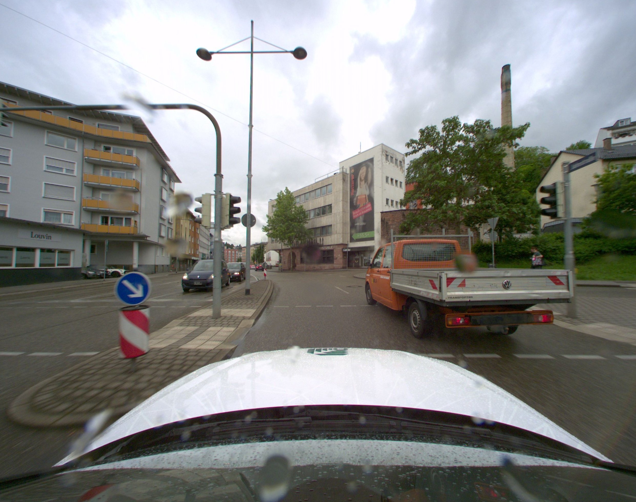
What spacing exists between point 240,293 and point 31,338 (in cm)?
619

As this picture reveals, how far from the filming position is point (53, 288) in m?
16.7

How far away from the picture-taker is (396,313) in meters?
5.54

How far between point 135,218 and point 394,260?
34.7m

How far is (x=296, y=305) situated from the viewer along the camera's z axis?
8.33 meters

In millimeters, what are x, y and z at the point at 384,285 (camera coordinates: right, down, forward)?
(1709, 863, 6290)

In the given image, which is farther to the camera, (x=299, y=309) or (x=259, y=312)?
(x=299, y=309)

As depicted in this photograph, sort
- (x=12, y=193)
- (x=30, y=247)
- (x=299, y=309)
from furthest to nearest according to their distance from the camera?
(x=12, y=193) > (x=30, y=247) > (x=299, y=309)

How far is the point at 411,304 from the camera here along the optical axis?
533 centimetres

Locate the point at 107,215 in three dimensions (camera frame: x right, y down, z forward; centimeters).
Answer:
(-2486, -416, 3016)

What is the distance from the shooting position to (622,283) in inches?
414

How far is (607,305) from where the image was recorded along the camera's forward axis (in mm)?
6237

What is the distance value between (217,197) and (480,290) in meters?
6.03

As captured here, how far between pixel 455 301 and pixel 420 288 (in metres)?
1.10

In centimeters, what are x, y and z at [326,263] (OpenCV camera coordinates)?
(152, 200, 4079)

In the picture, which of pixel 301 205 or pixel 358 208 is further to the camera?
pixel 301 205

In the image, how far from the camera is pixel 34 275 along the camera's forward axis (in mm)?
17608

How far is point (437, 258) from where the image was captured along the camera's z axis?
528cm

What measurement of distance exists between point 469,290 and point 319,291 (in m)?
8.92

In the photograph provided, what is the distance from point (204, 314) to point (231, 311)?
28.1 inches

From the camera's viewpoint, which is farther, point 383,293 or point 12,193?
point 12,193

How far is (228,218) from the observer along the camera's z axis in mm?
6336

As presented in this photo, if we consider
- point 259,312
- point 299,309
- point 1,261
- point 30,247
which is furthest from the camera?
point 30,247
